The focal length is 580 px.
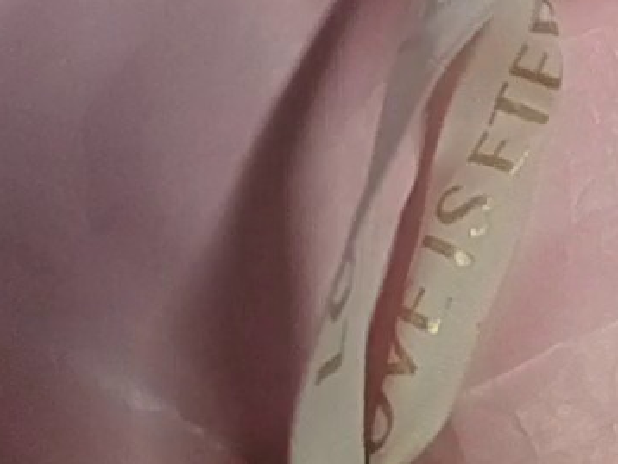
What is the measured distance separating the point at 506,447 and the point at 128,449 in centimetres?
6.3

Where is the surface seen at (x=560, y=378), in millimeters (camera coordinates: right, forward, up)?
(44, 94, -27)

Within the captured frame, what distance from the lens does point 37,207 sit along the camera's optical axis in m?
0.090

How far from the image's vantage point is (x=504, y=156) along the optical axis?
0.091 m

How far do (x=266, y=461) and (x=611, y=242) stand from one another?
7.4 centimetres

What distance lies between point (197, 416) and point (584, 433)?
0.221 ft

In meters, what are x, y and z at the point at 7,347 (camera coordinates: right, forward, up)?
(-0.050, 0.086, -0.019)

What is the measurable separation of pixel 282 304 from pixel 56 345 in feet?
0.124

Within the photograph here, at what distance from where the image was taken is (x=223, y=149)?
9.7 centimetres

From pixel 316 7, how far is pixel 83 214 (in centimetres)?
5.5

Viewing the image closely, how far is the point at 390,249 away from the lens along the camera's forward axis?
88mm

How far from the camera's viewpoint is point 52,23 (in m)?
0.096

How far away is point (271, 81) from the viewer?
0.099 m

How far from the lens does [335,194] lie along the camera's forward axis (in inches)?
3.76

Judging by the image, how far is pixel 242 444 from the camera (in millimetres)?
89

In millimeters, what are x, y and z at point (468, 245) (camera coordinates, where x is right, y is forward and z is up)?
(25, 88, -2)

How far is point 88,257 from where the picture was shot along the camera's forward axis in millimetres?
91
